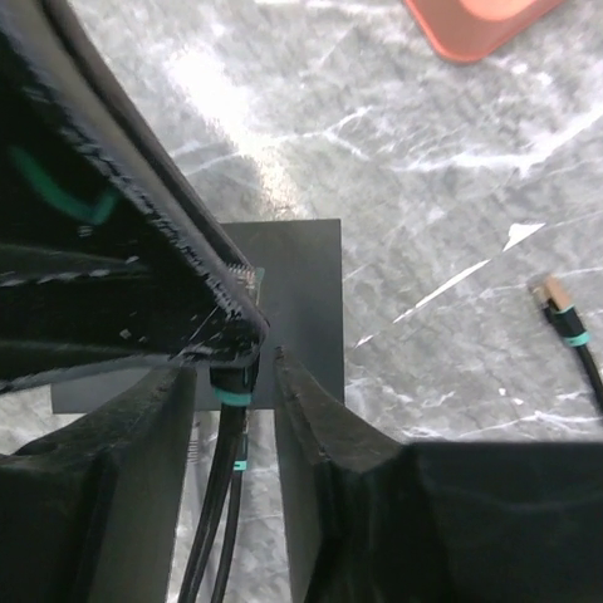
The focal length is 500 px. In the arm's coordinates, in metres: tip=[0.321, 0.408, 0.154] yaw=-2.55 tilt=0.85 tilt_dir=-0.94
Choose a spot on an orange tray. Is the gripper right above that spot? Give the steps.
Orange tray: at (464, 30)
Where the gripper would land: (231, 360)
Error right in the image: about 0.109 m
Error up in the image: about 0.151 m
Image right, in the arm's axes = (cos(yaw), sin(yaw)) = (cos(-2.55), sin(-2.55)) = (-0.830, -0.558)
Image up, in the arm's axes = (-sin(yaw), cos(yaw)) = (0.558, -0.830)
Move = error right * image right + error up * image up = 0.109 * (-0.830, -0.558) + 0.151 * (0.558, -0.830) = (-0.006, -0.186) m
Goal = tip + move = (0.321, 0.408) + (-0.006, -0.186) = (0.315, 0.222) m
Distance to move = sqrt((-0.006)^2 + (-0.186)^2) = 0.186 m
Lined up (within 0.02 m)? 0.186 >= 0.02, so no
